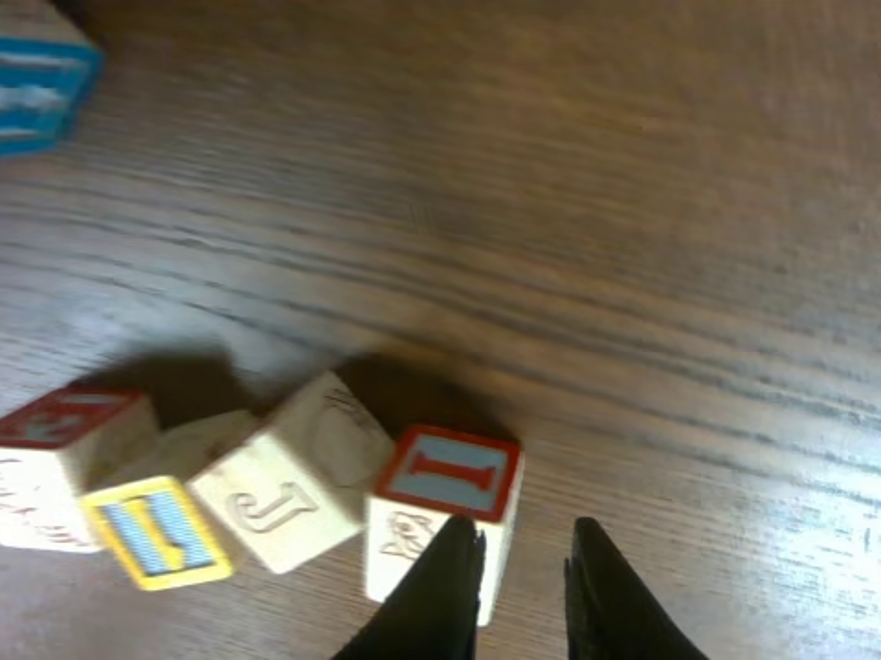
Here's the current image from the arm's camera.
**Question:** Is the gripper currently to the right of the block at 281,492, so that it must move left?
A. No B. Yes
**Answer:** B

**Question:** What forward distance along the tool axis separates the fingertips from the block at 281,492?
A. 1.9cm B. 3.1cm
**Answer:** B

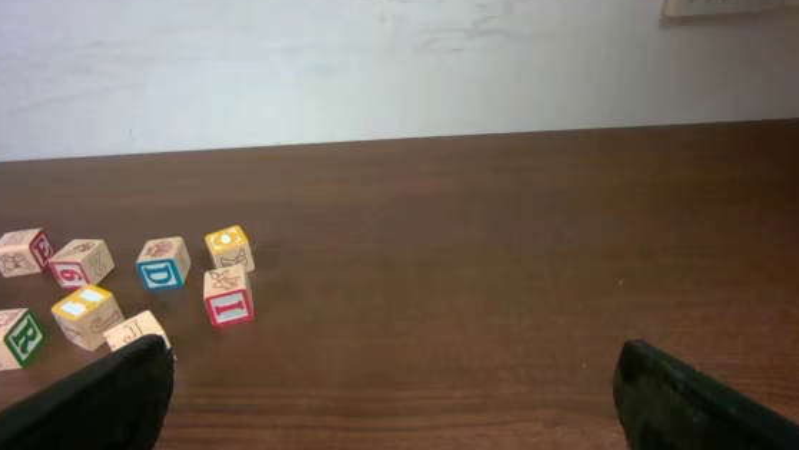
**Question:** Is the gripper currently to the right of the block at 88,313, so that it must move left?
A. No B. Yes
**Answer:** B

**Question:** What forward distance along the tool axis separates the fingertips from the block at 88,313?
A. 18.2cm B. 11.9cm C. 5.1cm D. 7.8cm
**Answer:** A

